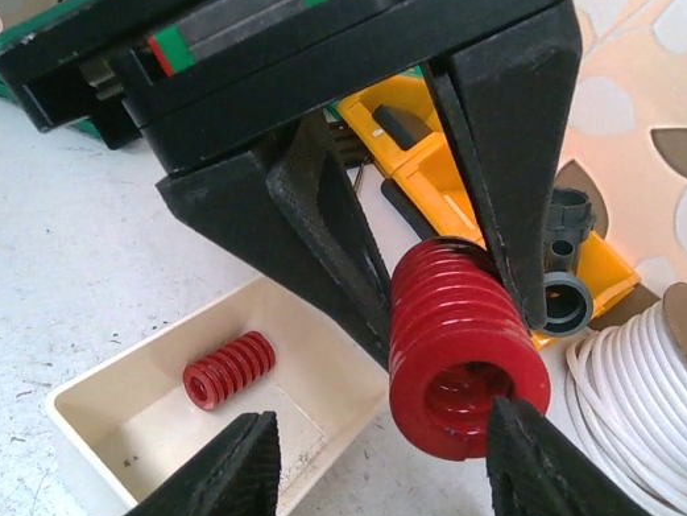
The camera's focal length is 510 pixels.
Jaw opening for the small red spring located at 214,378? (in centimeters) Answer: approx. 2.7 centimeters
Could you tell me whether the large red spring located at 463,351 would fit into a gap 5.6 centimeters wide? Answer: yes
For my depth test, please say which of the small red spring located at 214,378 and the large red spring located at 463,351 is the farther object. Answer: the small red spring
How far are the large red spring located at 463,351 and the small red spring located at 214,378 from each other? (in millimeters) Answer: approx. 246 millimeters
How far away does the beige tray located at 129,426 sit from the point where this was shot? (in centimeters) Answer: approx. 28.5 centimeters
